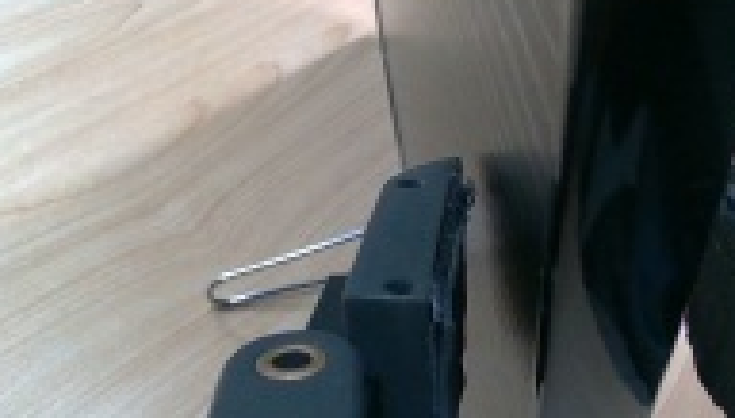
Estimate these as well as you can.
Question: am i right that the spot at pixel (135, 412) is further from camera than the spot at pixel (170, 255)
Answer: No.

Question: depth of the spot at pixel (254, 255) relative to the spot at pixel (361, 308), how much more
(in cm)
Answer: 21.7 cm.

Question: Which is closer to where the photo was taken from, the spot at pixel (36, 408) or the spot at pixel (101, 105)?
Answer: The spot at pixel (36, 408).

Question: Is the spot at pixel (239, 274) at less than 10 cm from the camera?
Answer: No.

